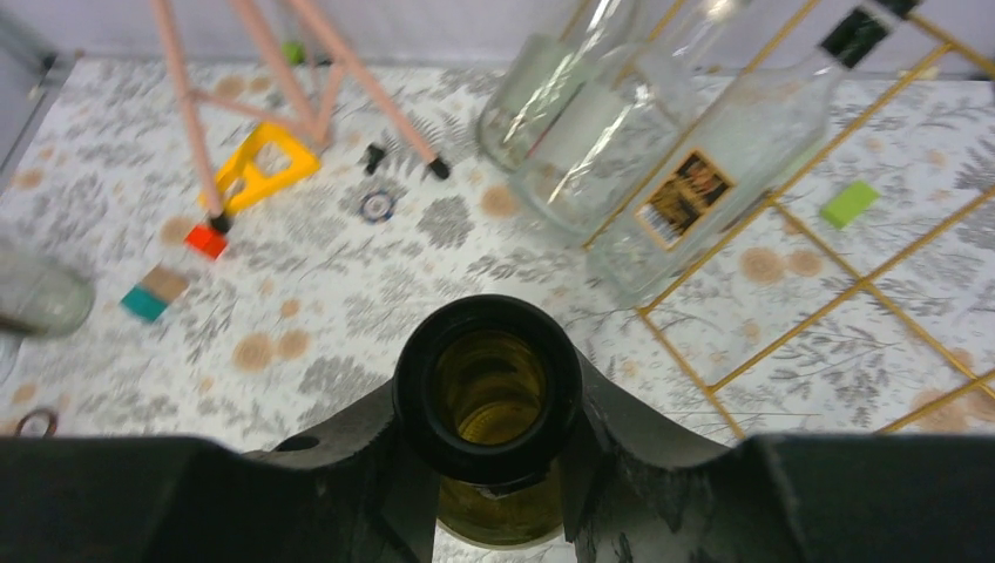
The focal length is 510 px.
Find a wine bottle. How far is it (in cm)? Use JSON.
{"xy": [762, 126], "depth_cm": 34.5}
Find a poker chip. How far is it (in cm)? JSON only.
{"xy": [378, 202], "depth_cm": 54.3}
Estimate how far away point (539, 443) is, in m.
0.10
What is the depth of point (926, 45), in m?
0.52
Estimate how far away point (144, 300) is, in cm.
49.6
